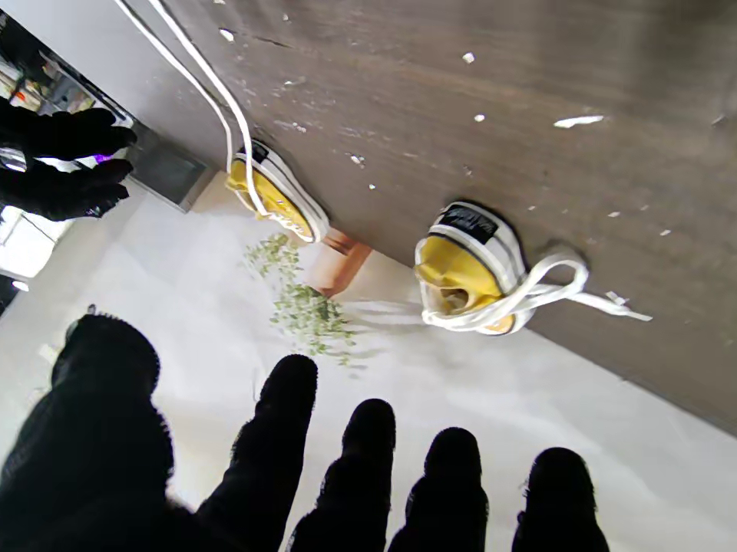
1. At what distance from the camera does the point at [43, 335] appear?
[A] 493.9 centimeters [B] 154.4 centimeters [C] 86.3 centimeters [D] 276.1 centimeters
[C]
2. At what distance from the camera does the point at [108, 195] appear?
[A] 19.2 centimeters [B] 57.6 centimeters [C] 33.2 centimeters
[C]
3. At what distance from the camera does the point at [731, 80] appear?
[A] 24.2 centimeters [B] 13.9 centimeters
[B]
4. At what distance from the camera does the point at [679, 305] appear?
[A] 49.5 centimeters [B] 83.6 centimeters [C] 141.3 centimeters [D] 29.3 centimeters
[D]
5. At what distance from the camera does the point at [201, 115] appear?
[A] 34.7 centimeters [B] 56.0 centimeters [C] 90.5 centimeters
[B]
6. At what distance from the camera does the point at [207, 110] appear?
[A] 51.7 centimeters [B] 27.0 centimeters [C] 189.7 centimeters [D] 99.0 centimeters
[A]
